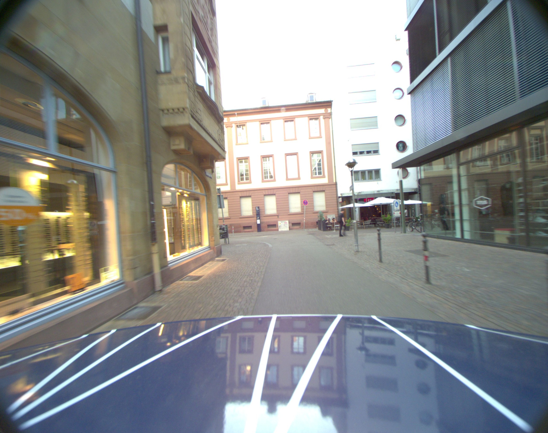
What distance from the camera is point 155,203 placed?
440 cm

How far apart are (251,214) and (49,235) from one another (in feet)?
51.3

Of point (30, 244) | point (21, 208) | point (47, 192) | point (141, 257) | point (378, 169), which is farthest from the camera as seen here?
point (378, 169)

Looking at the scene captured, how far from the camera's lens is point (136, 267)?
3.74 m

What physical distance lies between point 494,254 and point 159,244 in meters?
9.85

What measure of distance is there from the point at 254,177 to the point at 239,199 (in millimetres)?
2949

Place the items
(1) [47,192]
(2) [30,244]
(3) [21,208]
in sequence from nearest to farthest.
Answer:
(3) [21,208] < (2) [30,244] < (1) [47,192]

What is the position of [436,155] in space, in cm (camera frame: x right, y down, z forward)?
(687, -268, 820)

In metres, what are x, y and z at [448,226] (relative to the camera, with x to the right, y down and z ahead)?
(7.94, 0.36, 8.82)

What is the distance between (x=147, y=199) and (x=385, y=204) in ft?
72.8

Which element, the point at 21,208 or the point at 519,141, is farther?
the point at 519,141

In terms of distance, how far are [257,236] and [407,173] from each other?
693 inches

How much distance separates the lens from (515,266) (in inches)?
195

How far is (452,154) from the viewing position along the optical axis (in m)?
7.91

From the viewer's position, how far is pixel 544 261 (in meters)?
5.06

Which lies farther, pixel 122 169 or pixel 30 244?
pixel 122 169

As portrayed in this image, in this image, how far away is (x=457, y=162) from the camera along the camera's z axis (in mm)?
7620

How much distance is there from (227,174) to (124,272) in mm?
19127

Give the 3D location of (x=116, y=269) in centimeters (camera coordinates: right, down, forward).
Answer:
(-289, 92, 350)

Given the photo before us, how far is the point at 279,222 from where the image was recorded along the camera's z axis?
21043 millimetres

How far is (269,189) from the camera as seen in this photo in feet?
69.7

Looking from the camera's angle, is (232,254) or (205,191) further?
(232,254)

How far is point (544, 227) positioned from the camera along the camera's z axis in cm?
529
